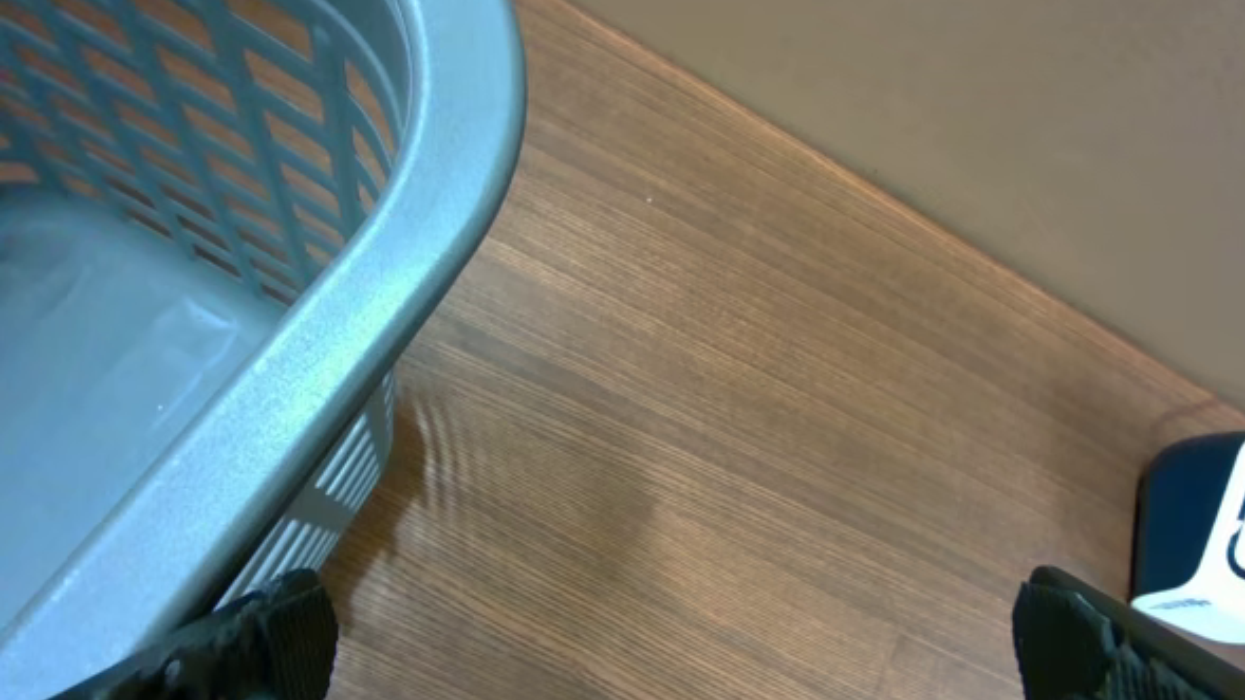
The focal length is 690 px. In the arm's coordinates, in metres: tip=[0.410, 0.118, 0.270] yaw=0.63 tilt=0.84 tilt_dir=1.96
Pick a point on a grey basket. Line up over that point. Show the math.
Grey basket: at (261, 127)
Where the gripper would land: (536, 612)
Offset right in the picture ~ -0.106 m
Offset up in the picture ~ 0.138 m
Picture right, in the arm's axes = (cos(yaw), sin(yaw)) = (cos(0.63), sin(0.63)) = (0.808, 0.589)
Picture up, in the arm's axes = (-sin(yaw), cos(yaw)) = (-0.589, 0.808)
Move = offset right * picture right + offset up * picture up = -0.106 * (0.808, 0.589) + 0.138 * (-0.589, 0.808) = (-0.167, 0.049) m
New position = tip + move = (0.410, 0.118) + (-0.167, 0.049) = (0.243, 0.167) m
Distance to move = sqrt((-0.167)**2 + 0.049**2) = 0.174 m
Lined up before the move (within 0.02 m)? 0.174 >= 0.02, so no
